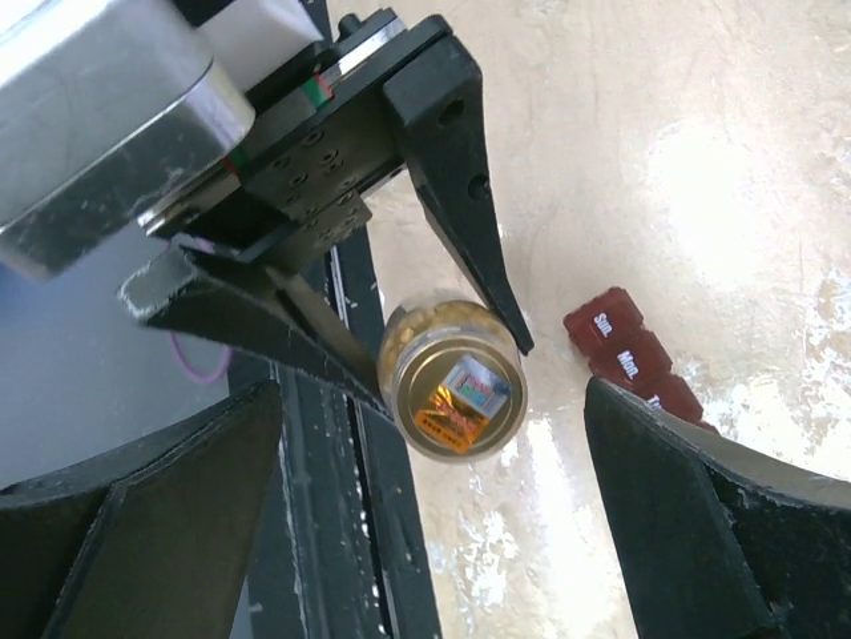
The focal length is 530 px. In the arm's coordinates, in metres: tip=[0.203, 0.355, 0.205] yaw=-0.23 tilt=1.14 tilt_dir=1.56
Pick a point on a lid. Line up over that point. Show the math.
Lid: at (452, 377)
Where the gripper would land: (431, 390)
Gap right in the image ≈ 0.006 m
Gap up in the image ≈ 0.004 m
Image right, in the arm's axes = (cos(yaw), sin(yaw)) = (cos(-0.23), sin(-0.23)) = (0.974, -0.228)
Image up, in the arm's axes = (-sin(yaw), cos(yaw)) = (0.228, 0.974)
Move = gap right · image right + gap up · image up = 0.006 · (0.974, -0.228) + 0.004 · (0.228, 0.974) = (0.007, 0.003) m
Target = tip + move = (0.203, 0.355) + (0.007, 0.003) = (0.210, 0.358) m
Length of the move = √(0.007² + 0.003²) = 0.008 m
Lined up before moving (within 0.02 m)? 0.008 < 0.02, so yes
